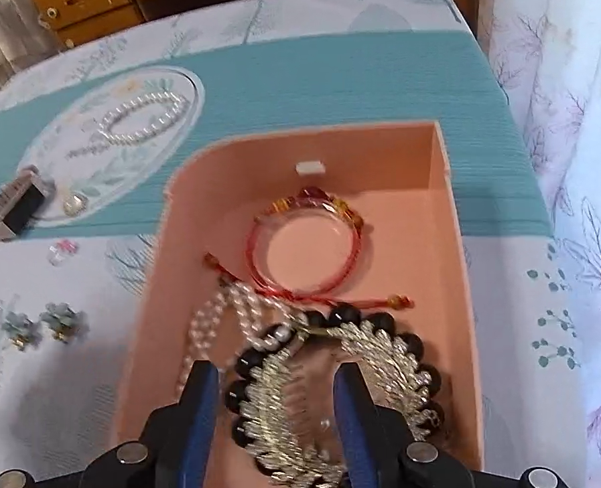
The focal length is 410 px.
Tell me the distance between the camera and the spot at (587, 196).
0.305 m.

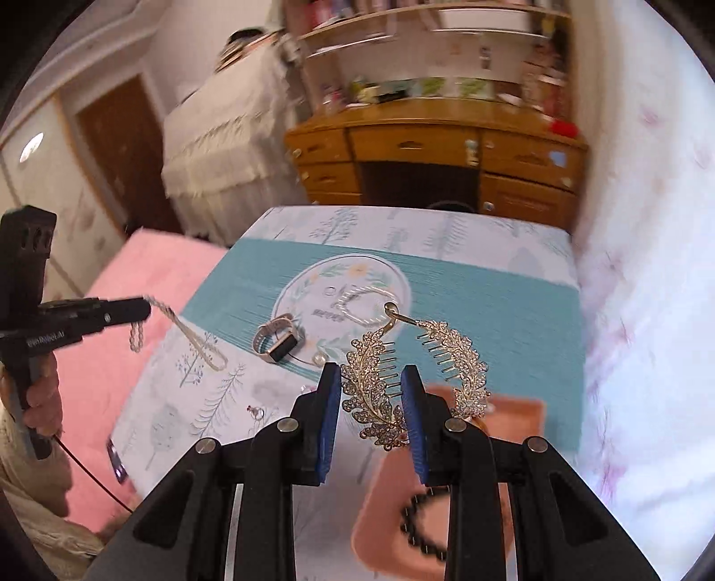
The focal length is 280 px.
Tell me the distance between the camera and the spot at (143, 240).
1.186 m.

